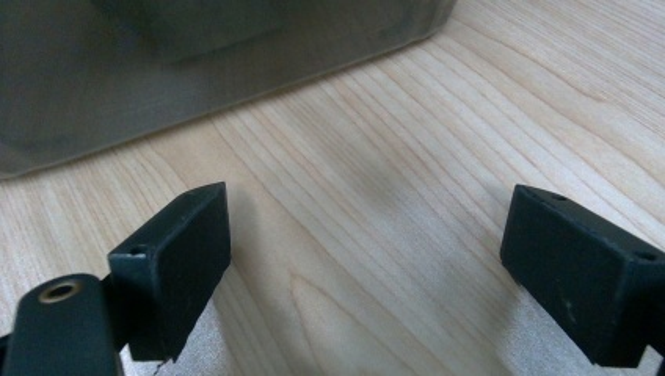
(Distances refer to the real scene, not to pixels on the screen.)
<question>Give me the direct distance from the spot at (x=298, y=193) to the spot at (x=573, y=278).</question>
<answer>Around 7cm.</answer>
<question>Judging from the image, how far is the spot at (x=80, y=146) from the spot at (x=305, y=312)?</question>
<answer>About 9cm, straight-line.</answer>
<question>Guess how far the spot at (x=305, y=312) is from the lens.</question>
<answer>Its depth is about 9cm.</answer>
